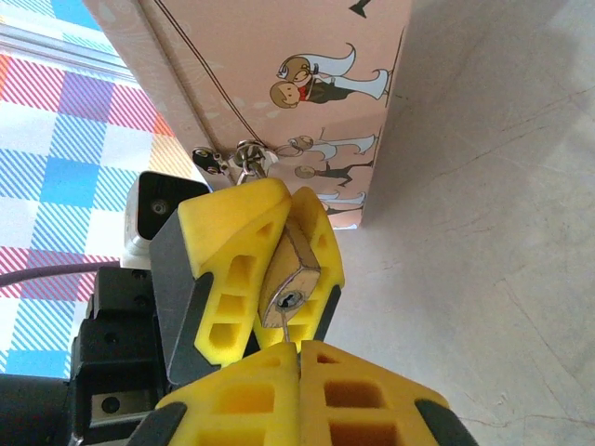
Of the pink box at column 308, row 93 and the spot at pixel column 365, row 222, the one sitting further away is the spot at pixel column 365, row 222.
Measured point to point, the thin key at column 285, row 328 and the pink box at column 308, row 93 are 81 mm apart.
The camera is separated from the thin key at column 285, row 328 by 125 mm.
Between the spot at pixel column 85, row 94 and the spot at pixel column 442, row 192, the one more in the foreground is the spot at pixel column 442, row 192.
